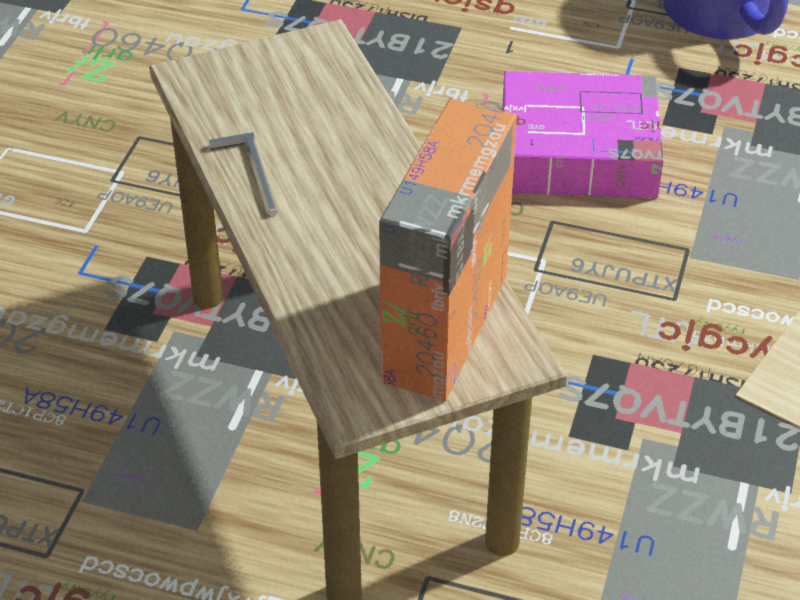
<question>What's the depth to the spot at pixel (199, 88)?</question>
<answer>The estimated depth of the spot at pixel (199, 88) from the camera is 73.2 centimetres.</answer>
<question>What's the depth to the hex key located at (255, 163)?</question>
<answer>The estimated depth of the hex key located at (255, 163) from the camera is 69.2 centimetres.</answer>
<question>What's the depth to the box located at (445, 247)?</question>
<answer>The estimated depth of the box located at (445, 247) from the camera is 55.2 centimetres.</answer>
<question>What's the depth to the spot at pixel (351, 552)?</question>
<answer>The estimated depth of the spot at pixel (351, 552) from the camera is 67.1 centimetres.</answer>
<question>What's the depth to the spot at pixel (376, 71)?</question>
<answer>The estimated depth of the spot at pixel (376, 71) from the camera is 94.8 centimetres.</answer>
